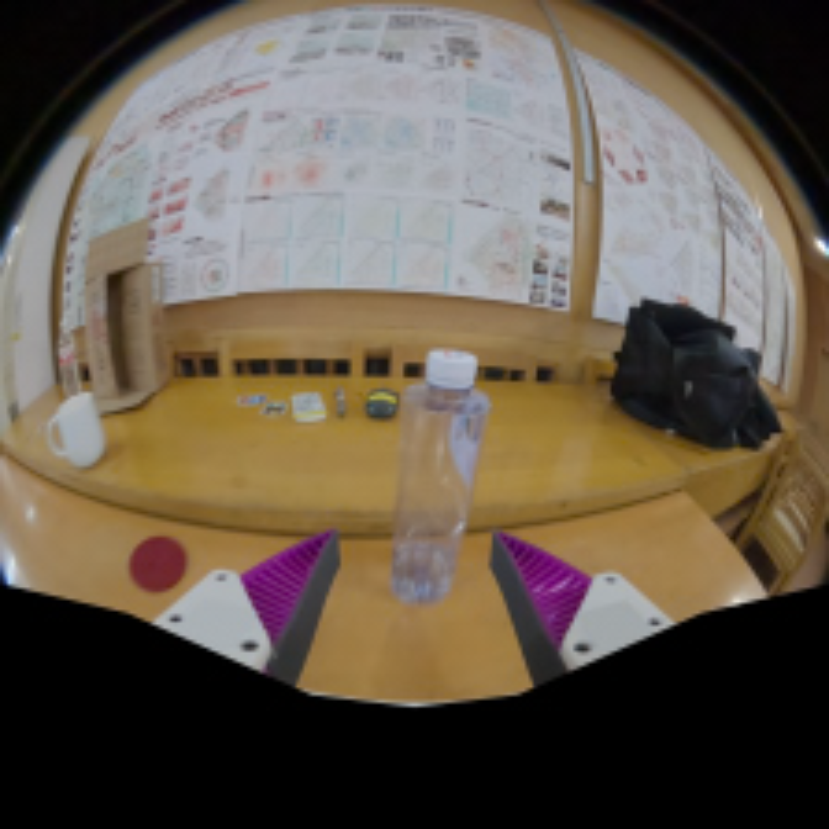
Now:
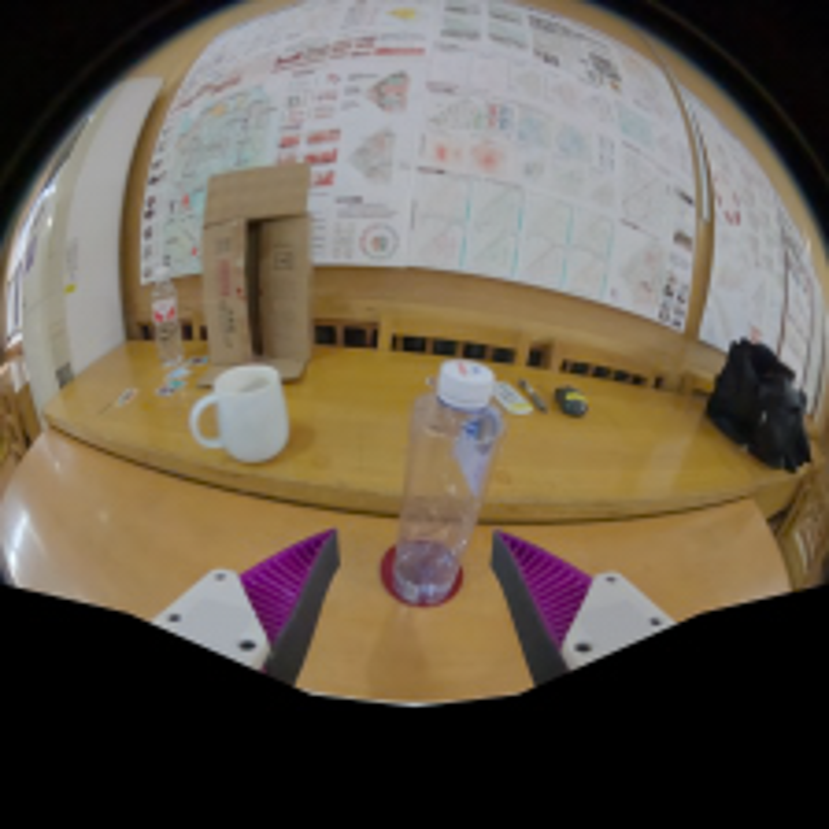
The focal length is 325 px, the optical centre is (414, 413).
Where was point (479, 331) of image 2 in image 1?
[313, 346]
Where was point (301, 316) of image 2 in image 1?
[147, 352]
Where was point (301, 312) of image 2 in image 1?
[147, 349]
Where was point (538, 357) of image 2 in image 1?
[385, 364]
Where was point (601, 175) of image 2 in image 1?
[436, 159]
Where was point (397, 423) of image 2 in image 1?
[186, 437]
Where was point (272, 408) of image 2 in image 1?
[85, 424]
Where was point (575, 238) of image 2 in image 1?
[405, 232]
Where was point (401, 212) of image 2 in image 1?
[232, 243]
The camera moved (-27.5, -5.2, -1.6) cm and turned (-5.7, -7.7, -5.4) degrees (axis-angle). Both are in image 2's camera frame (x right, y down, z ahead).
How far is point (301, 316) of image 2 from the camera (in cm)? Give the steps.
Same point in image 1: (147, 352)
Lens distortion: too large to triangulate
Estimated depth ≈ 58.6 cm
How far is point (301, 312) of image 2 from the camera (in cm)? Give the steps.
Same point in image 1: (147, 349)
Lens distortion: too large to triangulate
Estimated depth ≈ 58.3 cm
